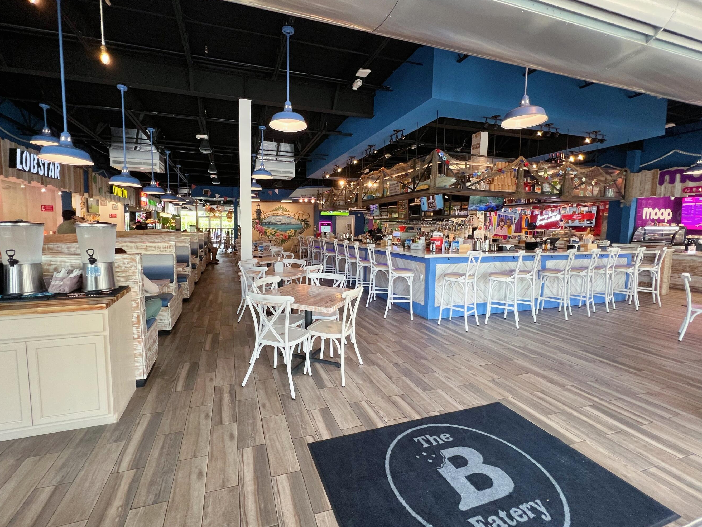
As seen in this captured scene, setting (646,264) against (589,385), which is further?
(646,264)

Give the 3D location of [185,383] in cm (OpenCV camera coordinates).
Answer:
(-167, 120, 296)

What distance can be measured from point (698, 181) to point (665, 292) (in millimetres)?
3367

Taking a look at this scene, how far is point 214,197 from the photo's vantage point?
16884 millimetres

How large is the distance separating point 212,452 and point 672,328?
701cm

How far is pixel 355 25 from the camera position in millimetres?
2085

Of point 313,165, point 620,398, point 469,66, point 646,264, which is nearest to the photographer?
point 620,398

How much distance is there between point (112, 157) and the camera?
8768 mm

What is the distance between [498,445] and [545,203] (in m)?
12.2

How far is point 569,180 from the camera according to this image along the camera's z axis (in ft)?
26.2

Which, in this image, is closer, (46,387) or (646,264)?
(46,387)

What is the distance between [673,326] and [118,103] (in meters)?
11.5

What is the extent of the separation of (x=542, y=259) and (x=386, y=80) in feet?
15.6

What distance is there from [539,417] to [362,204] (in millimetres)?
8672

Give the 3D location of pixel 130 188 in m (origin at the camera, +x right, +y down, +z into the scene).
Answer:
(-10.70, -3.61, 13.85)

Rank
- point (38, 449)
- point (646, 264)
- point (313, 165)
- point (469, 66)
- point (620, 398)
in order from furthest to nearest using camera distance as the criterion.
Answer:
1. point (313, 165)
2. point (646, 264)
3. point (469, 66)
4. point (620, 398)
5. point (38, 449)

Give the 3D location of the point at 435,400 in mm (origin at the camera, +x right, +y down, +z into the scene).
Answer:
(756, 1246, 2852)

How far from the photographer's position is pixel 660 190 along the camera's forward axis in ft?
30.2

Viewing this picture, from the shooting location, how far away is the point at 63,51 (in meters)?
4.49

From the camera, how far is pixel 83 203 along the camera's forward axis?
9630mm

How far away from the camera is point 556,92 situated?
562cm

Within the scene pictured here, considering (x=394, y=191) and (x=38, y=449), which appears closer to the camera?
(x=38, y=449)

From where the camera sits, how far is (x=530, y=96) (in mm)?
5450
